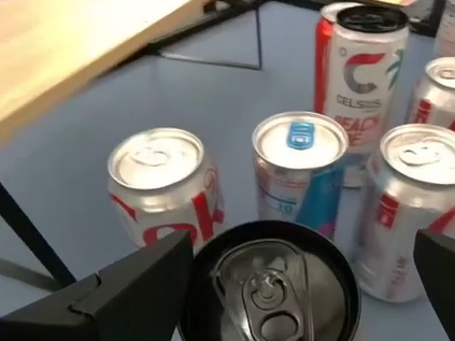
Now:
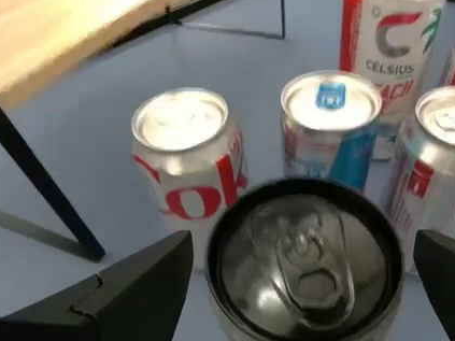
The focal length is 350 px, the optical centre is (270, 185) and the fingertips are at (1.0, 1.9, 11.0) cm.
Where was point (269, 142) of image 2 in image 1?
[243, 178]
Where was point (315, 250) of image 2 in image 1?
[279, 292]
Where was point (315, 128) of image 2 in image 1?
[286, 167]
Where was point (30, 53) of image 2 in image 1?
[9, 95]
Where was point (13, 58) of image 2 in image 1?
out of view
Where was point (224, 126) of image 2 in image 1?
[199, 164]
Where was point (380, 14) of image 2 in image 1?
[346, 54]
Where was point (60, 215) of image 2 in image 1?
[34, 252]
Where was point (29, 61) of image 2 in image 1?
[7, 104]
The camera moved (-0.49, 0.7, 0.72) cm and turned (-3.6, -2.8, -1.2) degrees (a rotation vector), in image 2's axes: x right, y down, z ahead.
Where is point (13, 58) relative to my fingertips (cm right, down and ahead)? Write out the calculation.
Same point in image 1: out of view, so can't triangulate
Depth: about 17.7 cm
Right of the camera: about -13.2 cm
Down from the camera: about -6.5 cm
From the fingertips = (right, down, depth) - fingertips = (-13.2, -6.5, 17.7) - (1.0, 1.9, 11.0) = (-14.2, -8.4, 6.7) cm
Between the fingers? no
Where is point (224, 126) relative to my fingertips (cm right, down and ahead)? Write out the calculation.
Same point in image 1: (199, 164)
Lens distortion: small
Without the rotation = (199, 164) rotated by (3.6, 2.8, 1.2) degrees = (217, 141)
Shift in y = 141 - 126 = 15 px
Pixels from centre = 141 - 185 = -44 px
Depth = (focal length * move down - pixels from centre * move ahead) / shift = (350 * 0.7 - (-44) * 0.72) / 15 = (245 - (-31.68)) / 15 = 276.68 / 15 = 18.4 cm
Right of the camera = (x - centre x) * depth / focal length = (224 - 270) * 18.4 / 350 = -2.4 cm
Down from the camera = (y - centre y) * depth / focal length = (126 - 185) * 18.4 / 350 = -3.1 cm
From the fingertips = (right, down, depth) - fingertips = (-2.4, -3.1, 18.4) - (1.0, 1.9, 11.0) = (-3.4, -5.0, 7.4) cm
Between the fingers? no
